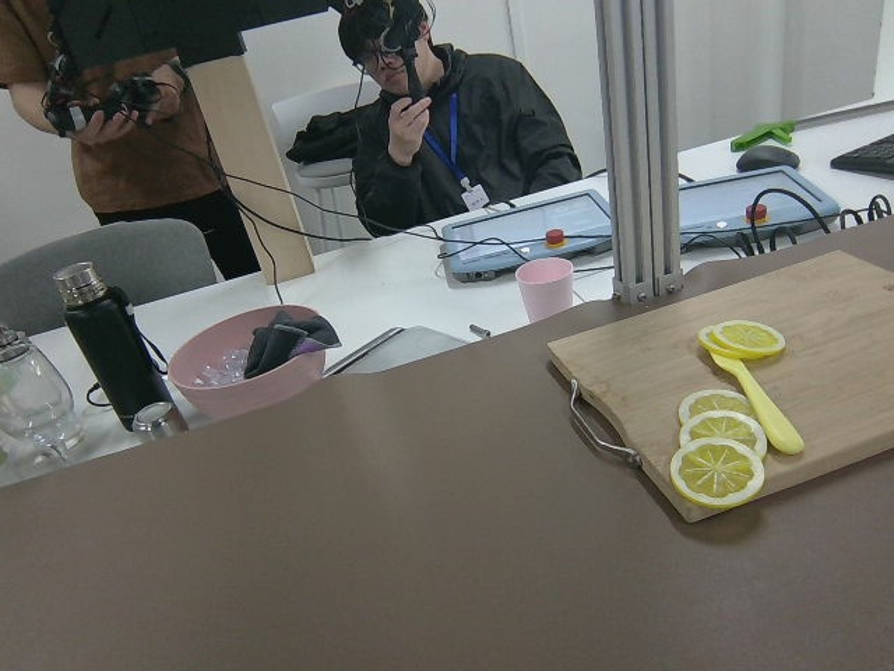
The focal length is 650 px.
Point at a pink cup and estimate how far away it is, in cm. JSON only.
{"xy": [545, 278], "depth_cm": 88.2}
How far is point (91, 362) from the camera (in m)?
0.816
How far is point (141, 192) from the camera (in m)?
1.450
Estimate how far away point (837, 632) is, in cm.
35.0
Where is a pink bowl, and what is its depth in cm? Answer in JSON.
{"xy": [221, 401], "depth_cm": 73.7}
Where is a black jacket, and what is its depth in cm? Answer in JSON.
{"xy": [517, 153], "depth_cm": 160.5}
